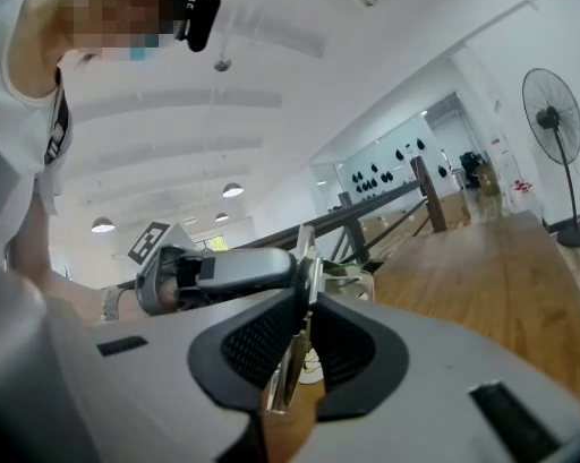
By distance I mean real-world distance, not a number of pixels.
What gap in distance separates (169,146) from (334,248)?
165.13 inches

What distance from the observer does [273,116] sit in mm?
3440

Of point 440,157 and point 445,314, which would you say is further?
point 440,157

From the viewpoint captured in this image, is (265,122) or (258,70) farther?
(265,122)

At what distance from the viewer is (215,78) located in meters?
2.085

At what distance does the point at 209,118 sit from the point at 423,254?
402.4 cm

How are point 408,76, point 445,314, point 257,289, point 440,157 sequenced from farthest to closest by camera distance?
point 440,157, point 408,76, point 445,314, point 257,289

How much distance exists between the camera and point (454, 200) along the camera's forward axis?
2.303m

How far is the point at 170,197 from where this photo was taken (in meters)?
5.131

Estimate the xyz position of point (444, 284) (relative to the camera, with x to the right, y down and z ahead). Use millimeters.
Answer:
(416, 162, 361)

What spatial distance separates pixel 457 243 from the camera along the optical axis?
496mm

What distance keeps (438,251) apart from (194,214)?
7.430 m

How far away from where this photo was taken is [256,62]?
198.1 centimetres

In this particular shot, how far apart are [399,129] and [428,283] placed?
4241mm

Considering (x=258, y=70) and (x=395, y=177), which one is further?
(x=395, y=177)

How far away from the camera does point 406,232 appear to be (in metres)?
3.287

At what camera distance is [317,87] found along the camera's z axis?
2339 millimetres

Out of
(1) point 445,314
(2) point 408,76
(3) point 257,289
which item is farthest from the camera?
(2) point 408,76

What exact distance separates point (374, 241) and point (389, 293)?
1.649 feet

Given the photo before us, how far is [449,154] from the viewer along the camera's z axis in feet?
13.488

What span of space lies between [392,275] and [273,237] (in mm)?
459

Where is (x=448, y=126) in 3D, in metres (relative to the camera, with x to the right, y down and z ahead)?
(5.509, -3.468, 3.776)

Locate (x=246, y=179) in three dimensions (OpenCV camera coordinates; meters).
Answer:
(-1.581, -1.833, 5.808)
